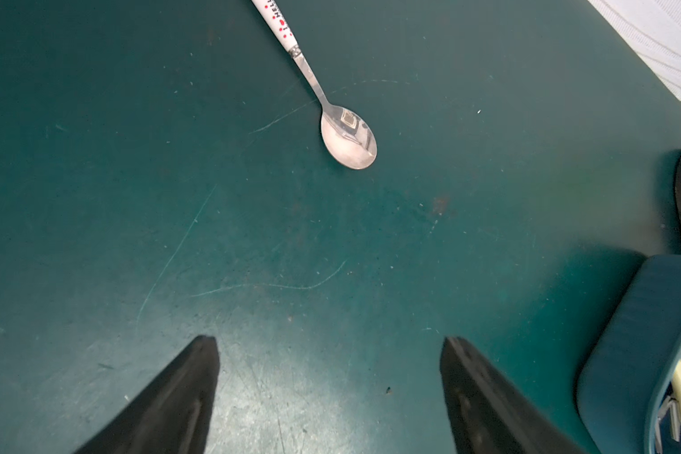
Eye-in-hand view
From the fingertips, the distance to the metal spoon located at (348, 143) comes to 15 centimetres.
